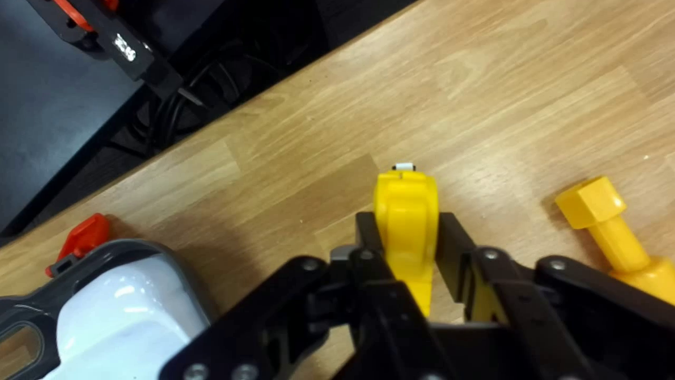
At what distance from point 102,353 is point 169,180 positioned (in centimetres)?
10.0

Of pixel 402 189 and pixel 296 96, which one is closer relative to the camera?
pixel 402 189

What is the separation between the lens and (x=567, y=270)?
0.381 feet

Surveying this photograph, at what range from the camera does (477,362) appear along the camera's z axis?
3.35 inches

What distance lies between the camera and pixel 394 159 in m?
0.224

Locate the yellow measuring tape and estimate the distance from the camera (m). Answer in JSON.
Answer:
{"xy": [405, 211], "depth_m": 0.161}

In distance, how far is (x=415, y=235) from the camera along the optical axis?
6.41 inches

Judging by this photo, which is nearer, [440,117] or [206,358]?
[206,358]

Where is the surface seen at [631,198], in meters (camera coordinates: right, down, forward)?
(0.157, 0.004, 0.208)

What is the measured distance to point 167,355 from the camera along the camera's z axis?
0.611 ft

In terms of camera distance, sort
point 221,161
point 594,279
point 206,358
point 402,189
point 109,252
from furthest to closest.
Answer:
point 221,161
point 109,252
point 402,189
point 594,279
point 206,358

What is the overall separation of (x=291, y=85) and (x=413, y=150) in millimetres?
82

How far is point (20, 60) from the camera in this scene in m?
0.251

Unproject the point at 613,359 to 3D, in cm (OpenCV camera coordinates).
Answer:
(7.3, 4.5, 10.3)

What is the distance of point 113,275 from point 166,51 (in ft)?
0.449

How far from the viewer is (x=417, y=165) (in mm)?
222

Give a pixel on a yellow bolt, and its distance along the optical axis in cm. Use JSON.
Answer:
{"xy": [617, 237], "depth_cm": 18.9}

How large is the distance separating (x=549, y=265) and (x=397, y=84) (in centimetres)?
13.9

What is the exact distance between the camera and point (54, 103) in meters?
0.246
